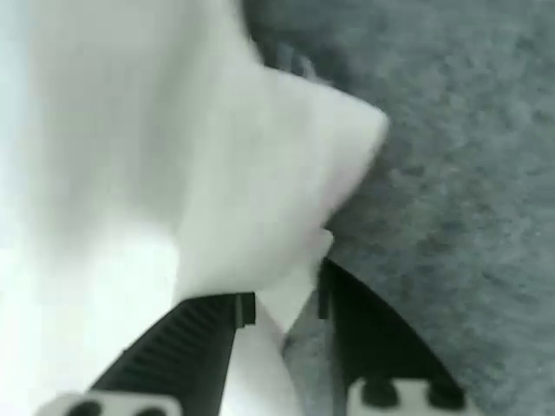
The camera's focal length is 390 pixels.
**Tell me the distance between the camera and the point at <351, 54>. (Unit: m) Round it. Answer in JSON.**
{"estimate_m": 0.11}

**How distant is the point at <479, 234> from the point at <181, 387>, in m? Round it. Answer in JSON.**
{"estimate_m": 0.10}

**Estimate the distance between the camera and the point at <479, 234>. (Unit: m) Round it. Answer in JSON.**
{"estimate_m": 0.13}

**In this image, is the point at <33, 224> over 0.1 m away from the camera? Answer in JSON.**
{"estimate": true}

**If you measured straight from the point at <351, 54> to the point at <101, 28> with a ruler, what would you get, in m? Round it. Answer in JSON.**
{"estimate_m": 0.07}

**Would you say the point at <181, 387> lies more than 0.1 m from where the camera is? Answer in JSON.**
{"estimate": false}

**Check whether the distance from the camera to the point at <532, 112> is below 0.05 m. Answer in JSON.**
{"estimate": false}

